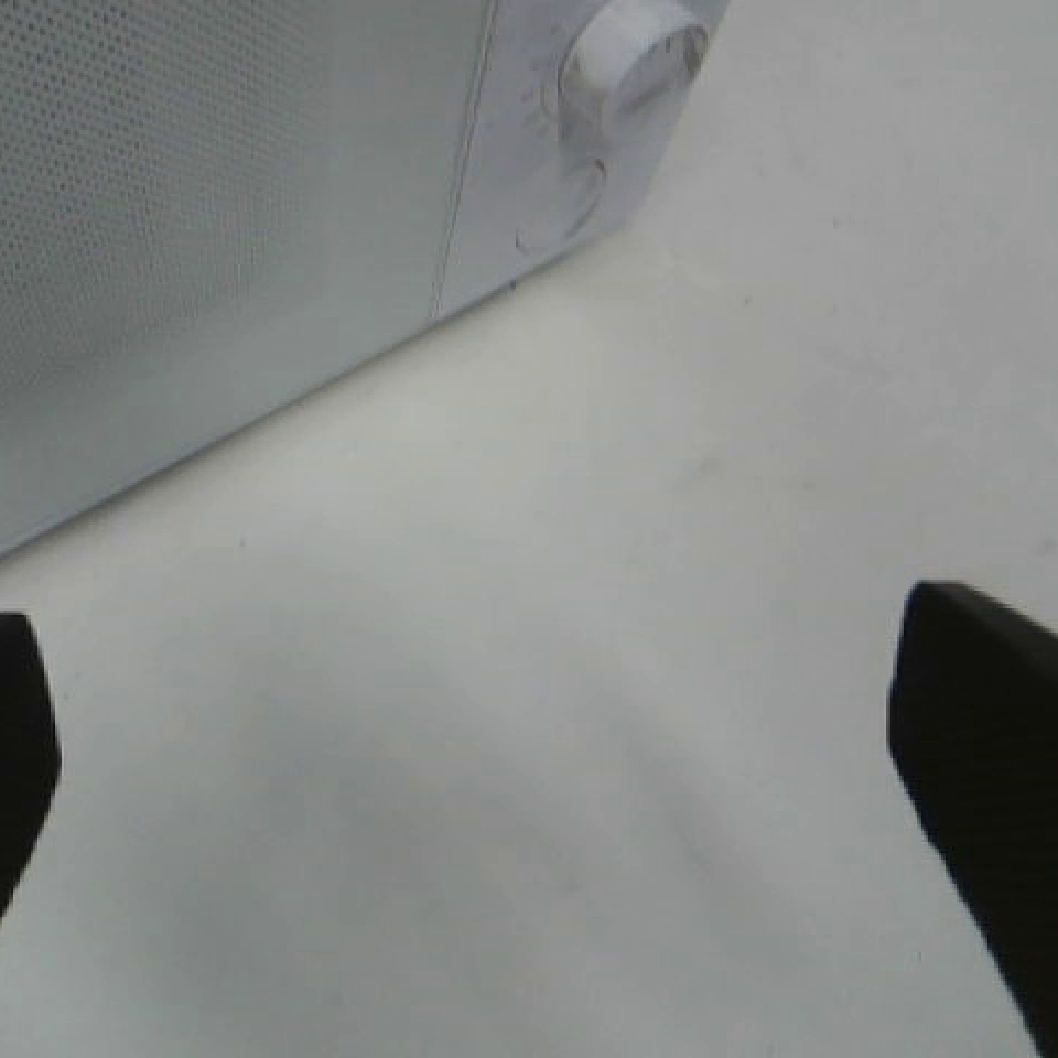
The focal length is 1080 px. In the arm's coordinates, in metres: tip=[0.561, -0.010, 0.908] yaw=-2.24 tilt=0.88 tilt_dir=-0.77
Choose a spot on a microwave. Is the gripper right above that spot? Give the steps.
Microwave: pixel (87, 232)
Where the gripper would land: (381, 941)
Offset right in the picture: about -0.069 m
Offset up in the picture: about 0.113 m
Picture right, in the arm's axes = (cos(yaw), sin(yaw)) = (cos(-2.24), sin(-2.24)) = (-0.620, -0.784)
Picture up, in the arm's axes = (-sin(yaw), cos(yaw)) = (0.784, -0.620)
Move = offset right * picture right + offset up * picture up = -0.069 * (-0.620, -0.784) + 0.113 * (0.784, -0.620) = (0.131, -0.016) m
Target = tip + move = (0.561, -0.010) + (0.131, -0.016) = (0.692, -0.026) m
Length of the move = sqrt(0.131^2 + (-0.016)^2) = 0.132 m
Lined up (within 0.02 m)? 0.132 >= 0.02, so no
